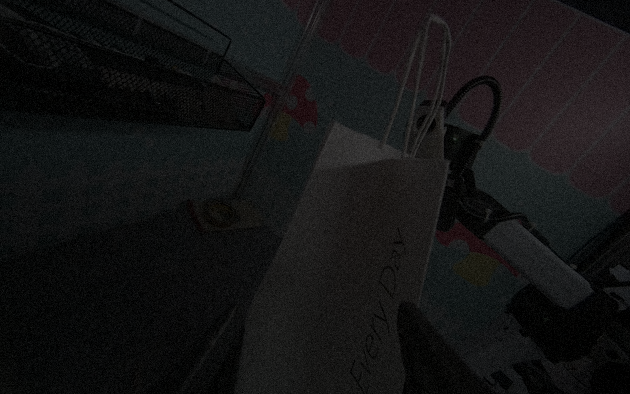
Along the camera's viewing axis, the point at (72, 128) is 39.2 centimeters out.
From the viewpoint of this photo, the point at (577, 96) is 53.3 centimeters away.
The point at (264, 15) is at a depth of 58.4 centimeters.
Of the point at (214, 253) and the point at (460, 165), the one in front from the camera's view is the point at (460, 165).
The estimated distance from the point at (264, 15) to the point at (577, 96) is 80.5 centimeters.
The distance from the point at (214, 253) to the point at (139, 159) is 28.2 centimeters.
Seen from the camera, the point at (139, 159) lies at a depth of 52.3 centimeters.
